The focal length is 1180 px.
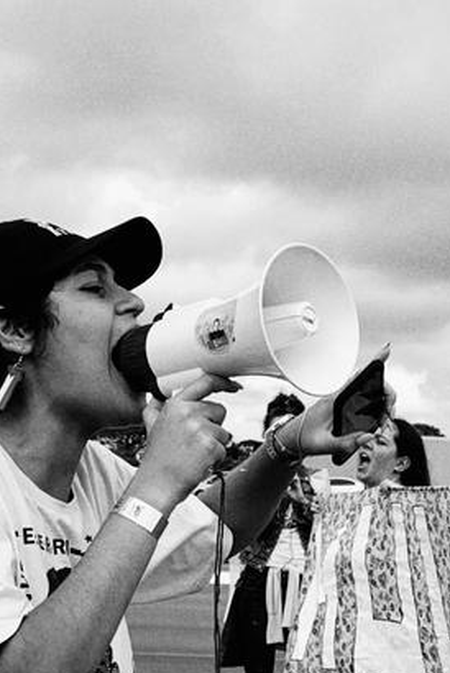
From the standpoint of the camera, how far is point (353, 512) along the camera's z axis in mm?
3852

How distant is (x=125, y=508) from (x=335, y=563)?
210 centimetres

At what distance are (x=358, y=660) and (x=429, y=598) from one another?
0.30 metres

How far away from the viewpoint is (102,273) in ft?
7.04

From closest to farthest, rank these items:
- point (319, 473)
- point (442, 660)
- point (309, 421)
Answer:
1. point (309, 421)
2. point (442, 660)
3. point (319, 473)

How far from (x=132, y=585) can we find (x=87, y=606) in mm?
84

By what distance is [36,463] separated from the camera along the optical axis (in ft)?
6.71

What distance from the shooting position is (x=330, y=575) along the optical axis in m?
3.76

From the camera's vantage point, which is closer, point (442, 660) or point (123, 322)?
point (123, 322)

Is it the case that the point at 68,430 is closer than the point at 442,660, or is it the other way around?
the point at 68,430

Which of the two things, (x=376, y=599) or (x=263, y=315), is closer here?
(x=263, y=315)

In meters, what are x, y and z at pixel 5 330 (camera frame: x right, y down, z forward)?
(-0.38, -0.01, 2.07)

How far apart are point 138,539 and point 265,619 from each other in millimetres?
4623

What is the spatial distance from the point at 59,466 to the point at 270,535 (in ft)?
12.8

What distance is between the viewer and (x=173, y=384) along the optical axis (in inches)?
79.4

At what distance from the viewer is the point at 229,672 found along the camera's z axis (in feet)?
30.5

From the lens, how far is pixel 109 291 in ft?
7.04

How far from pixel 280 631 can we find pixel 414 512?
2882mm

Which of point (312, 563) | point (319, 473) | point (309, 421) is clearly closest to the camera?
point (309, 421)

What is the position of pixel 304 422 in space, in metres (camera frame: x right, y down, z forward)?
(0.16, 0.18, 2.46)

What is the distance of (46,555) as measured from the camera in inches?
75.1

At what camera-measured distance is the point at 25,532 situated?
6.17 ft

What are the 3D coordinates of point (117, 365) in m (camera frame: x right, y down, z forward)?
(-0.19, 0.05, 2.06)
